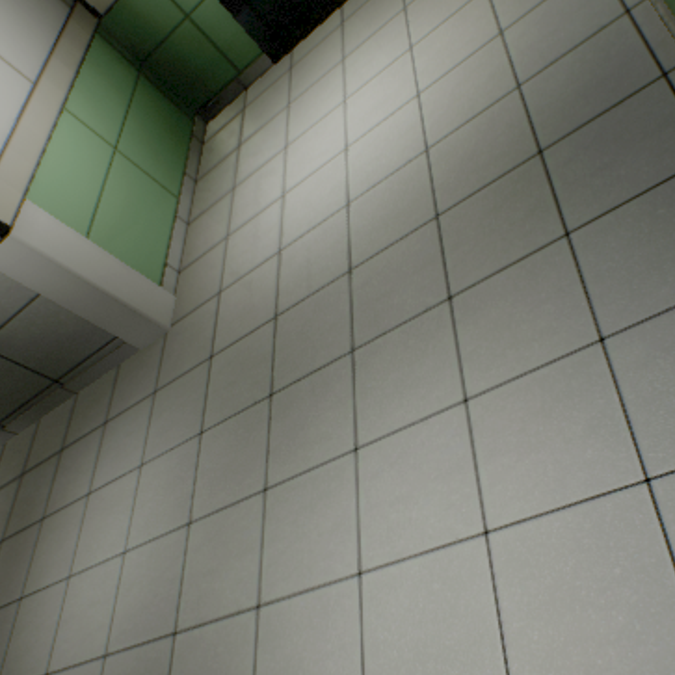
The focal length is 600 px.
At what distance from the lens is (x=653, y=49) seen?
2.35m

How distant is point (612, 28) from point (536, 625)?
2.41 metres

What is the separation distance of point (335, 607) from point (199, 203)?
11.5 ft

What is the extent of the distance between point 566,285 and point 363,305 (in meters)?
0.98

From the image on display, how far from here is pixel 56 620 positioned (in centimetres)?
314

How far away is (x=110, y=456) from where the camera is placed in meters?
3.67

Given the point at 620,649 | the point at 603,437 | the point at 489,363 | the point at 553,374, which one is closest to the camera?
the point at 620,649

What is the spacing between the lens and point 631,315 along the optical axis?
1786 mm

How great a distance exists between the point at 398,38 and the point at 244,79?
175cm

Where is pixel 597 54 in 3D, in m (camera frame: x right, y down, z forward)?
(1.09, -1.15, 2.55)

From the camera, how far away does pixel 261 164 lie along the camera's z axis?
434 cm

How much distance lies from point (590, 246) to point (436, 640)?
141 centimetres

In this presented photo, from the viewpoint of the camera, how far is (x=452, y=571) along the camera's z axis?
1.73 m

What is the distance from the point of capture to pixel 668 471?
1.45 meters

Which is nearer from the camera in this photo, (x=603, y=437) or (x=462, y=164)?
(x=603, y=437)

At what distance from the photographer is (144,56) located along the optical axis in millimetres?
5170

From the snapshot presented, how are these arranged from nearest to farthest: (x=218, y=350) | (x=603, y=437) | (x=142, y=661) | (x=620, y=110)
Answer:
(x=603, y=437), (x=620, y=110), (x=142, y=661), (x=218, y=350)

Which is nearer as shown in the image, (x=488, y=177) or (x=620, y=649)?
(x=620, y=649)

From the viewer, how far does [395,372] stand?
237cm

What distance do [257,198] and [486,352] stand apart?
2431mm

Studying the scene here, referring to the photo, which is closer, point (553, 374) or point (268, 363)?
point (553, 374)

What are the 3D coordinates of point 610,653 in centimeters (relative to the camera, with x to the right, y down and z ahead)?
(68, 78, 131)

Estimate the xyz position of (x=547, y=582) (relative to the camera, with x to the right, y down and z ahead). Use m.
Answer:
(0.58, 0.68, 1.51)
